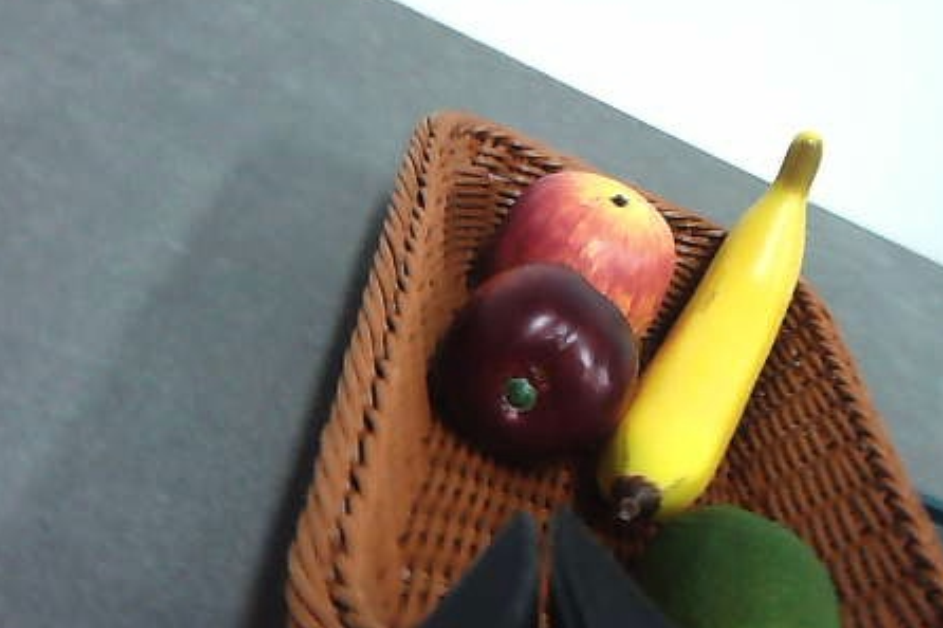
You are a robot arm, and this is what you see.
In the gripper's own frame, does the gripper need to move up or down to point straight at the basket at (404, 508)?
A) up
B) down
B
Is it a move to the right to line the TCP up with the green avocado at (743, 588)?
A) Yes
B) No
A
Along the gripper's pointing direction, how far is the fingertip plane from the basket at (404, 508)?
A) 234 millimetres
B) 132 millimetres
B
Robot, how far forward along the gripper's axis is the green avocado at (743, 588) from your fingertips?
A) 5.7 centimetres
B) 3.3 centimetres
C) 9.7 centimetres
C
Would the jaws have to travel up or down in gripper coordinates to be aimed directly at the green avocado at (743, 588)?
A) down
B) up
A
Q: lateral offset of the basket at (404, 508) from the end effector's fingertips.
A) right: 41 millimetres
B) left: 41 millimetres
B
